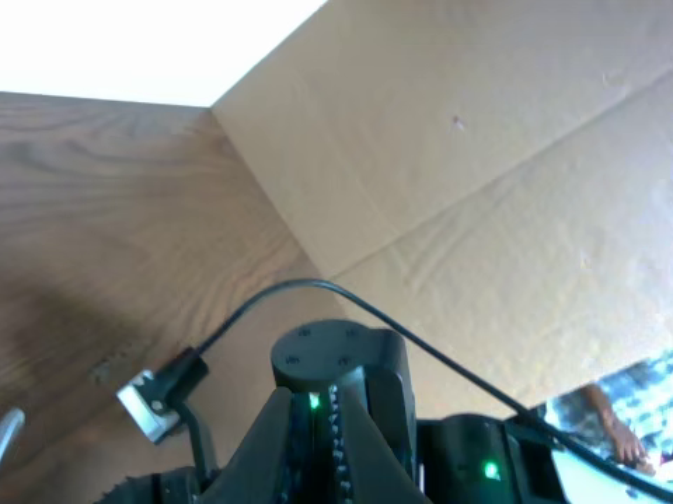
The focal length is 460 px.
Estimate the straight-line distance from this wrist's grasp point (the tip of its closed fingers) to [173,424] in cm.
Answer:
20.5

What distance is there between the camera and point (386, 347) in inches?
8.99

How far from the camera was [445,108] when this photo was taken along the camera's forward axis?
770 mm

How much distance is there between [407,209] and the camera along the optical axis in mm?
830

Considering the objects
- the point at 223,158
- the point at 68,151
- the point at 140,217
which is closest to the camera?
the point at 68,151

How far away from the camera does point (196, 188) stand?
2.261 ft

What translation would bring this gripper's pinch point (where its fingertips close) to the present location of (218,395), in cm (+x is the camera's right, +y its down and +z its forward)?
(-12.7, 12.7, 40.8)

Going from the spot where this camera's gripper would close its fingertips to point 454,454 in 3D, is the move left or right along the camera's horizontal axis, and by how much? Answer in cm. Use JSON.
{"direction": "right", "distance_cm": 7.2}

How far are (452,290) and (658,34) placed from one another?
1.623 feet

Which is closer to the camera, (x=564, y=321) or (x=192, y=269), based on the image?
(x=192, y=269)

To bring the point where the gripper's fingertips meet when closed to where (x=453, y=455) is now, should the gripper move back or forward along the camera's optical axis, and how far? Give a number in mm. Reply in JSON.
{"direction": "forward", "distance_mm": 162}

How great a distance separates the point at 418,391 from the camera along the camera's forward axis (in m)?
0.917

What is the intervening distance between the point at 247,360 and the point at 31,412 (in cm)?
27.4

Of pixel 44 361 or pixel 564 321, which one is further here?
pixel 564 321

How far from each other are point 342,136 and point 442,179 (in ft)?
0.630

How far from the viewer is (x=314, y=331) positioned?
251 millimetres

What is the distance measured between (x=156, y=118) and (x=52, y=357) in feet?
1.460

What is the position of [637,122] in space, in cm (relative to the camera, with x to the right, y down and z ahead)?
(46.0, -19.9, 71.5)

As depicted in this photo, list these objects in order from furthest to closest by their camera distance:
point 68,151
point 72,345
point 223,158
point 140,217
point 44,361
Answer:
point 223,158 > point 140,217 > point 68,151 > point 72,345 > point 44,361

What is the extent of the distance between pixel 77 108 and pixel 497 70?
61.9 centimetres

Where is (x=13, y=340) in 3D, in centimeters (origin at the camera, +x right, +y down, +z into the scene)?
(-25.6, 7.1, 34.6)

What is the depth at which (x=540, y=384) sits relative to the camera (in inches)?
33.79

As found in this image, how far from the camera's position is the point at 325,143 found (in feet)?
2.724

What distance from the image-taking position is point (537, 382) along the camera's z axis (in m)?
0.859

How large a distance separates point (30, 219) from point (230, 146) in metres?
0.494

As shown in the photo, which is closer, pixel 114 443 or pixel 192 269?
pixel 114 443

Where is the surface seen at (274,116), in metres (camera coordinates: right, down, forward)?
(-0.117, -0.251, 0.842)
